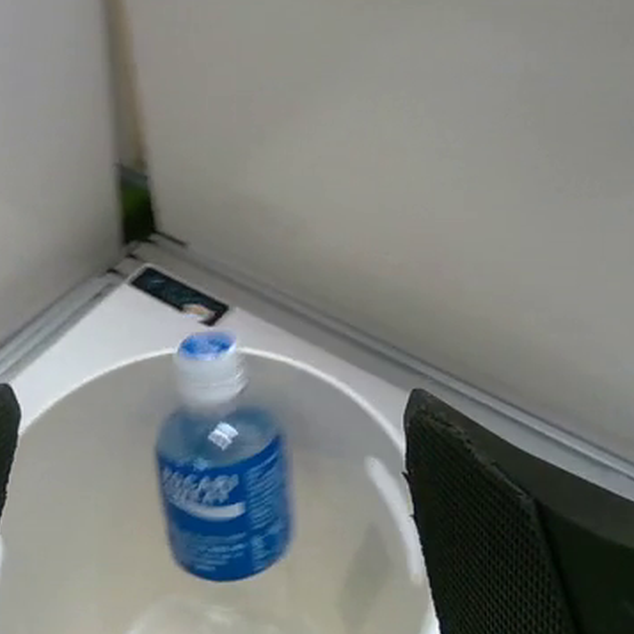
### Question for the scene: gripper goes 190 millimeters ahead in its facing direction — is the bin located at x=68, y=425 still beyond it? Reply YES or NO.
NO

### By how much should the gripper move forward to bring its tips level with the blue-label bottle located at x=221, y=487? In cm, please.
6.7 centimeters

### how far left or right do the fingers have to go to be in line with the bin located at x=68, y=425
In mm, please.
Left: 74 millimeters

